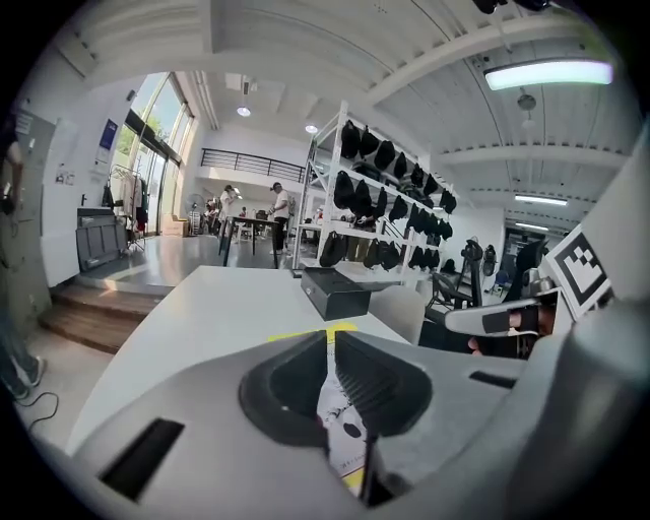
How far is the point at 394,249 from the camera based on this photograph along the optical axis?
1.271 meters

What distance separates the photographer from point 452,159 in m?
2.106

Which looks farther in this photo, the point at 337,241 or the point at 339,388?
the point at 337,241

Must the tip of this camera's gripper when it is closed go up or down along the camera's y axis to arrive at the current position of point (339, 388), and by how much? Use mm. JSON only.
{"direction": "down", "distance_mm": 138}

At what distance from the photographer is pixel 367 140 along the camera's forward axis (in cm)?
94.1

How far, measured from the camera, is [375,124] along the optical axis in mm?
1706

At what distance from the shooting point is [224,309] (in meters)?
0.339

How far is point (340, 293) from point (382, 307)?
0.451 metres

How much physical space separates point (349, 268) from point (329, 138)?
121.7 cm

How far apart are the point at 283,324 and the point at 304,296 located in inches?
6.89

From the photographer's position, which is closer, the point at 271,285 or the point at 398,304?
the point at 271,285

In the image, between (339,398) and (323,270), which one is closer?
(339,398)

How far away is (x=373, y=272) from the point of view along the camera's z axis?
4.431 feet

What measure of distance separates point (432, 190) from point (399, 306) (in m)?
1.540

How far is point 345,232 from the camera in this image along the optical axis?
1072 millimetres

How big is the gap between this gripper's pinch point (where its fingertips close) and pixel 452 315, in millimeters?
136

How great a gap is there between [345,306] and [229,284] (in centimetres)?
40.5

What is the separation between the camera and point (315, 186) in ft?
4.792

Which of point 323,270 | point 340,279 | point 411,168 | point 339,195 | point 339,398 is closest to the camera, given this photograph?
point 339,398

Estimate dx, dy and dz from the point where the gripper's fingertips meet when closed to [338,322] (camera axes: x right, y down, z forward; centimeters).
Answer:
(2.0, 11.5, 26.8)

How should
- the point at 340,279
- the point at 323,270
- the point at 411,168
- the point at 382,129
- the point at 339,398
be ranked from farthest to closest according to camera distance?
1. the point at 382,129
2. the point at 411,168
3. the point at 323,270
4. the point at 340,279
5. the point at 339,398

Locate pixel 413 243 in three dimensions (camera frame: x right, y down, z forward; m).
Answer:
(0.905, -0.147, 1.491)

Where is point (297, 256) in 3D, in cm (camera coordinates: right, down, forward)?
(-30.9, -0.8, 152.7)

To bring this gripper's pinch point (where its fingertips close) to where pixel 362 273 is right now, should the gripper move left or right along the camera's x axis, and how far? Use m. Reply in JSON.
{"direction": "right", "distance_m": 0.289}

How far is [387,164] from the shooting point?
109.6cm

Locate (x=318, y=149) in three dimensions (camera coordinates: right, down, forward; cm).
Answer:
(-9.8, -111.9, 140.6)

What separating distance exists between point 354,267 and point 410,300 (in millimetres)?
866
